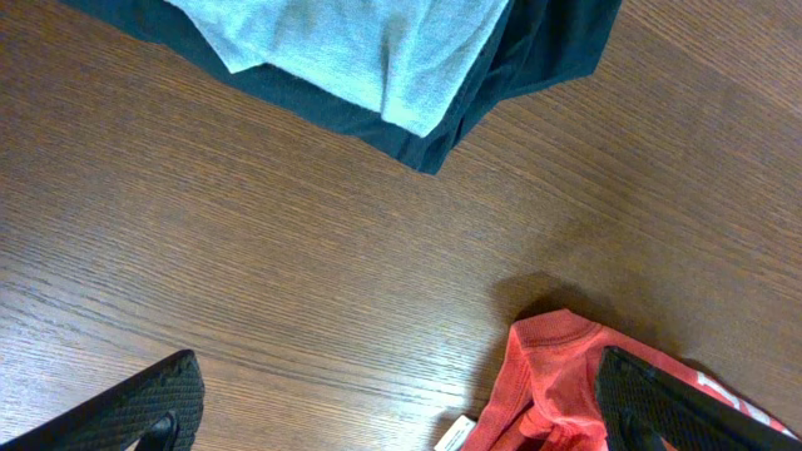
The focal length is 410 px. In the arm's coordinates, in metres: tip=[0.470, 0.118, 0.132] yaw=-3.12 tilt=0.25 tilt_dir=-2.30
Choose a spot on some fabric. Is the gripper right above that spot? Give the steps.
Fabric: pixel (541, 415)
Where the gripper would land: (358, 221)
Offset right in the image: about 0.106 m
Offset up in the image: about -0.115 m
Image right, in the arm's axes = (cos(yaw), sin(yaw)) = (cos(-3.12), sin(-3.12)) = (-1.000, -0.022)
Image up, in the arm's axes = (-sin(yaw), cos(yaw)) = (0.022, -1.000)
Move = offset right * image right + offset up * image up = 0.106 * (-1.000, -0.022) + (-0.115) * (0.022, -1.000) = (-0.109, 0.113) m
New position = tip + move = (0.470, 0.118) + (-0.109, 0.113) = (0.361, 0.231) m
Distance to move = sqrt((-0.109)^2 + 0.113^2) = 0.157 m
Lined up (within 0.02 m)? 0.157 >= 0.02, so no
